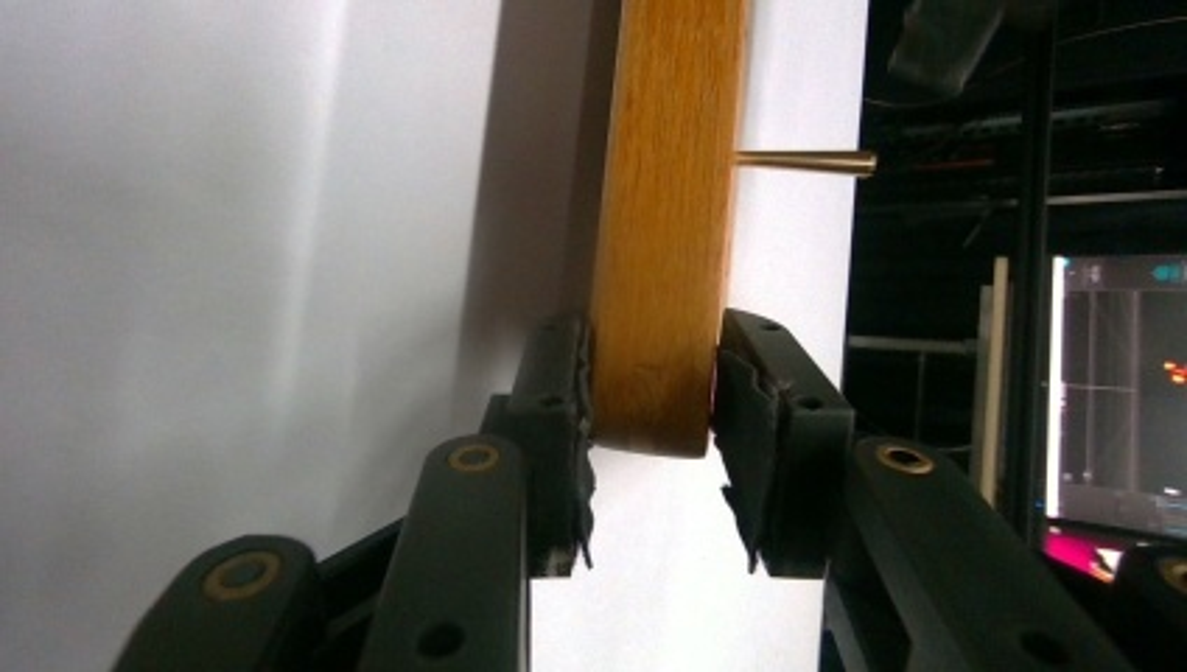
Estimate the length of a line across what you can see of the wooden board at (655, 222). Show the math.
Physical size ≈ 2.1 cm
Edges: (603, 217), (728, 230)
Apparent size = sqrt((728 - 603)^2 + (230 - 217)^2) = 126 px
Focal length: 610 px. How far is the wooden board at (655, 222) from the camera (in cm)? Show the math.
Distance from the camera = focal length * physical size / apparent size = 610 * 2.1 / 126 = 10.2 cm
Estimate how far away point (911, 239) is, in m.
1.699
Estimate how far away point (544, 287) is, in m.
0.155
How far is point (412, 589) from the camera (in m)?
0.050
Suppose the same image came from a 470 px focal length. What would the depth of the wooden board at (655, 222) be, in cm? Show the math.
Distance from the camera = focal length * physical size / apparent size = 470 * 2.1 / 126 = 7.8 cm
